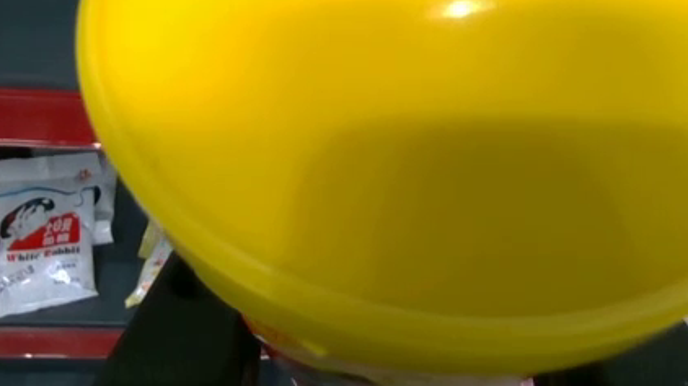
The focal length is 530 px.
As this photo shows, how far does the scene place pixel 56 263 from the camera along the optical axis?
2.268ft

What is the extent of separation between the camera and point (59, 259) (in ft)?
2.27

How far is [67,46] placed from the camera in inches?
14.67

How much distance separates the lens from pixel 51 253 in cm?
69.4

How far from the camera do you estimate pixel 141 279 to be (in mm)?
701

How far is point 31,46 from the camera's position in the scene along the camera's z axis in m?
0.37

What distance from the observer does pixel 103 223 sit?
2.389 feet

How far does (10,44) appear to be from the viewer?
37.0 cm
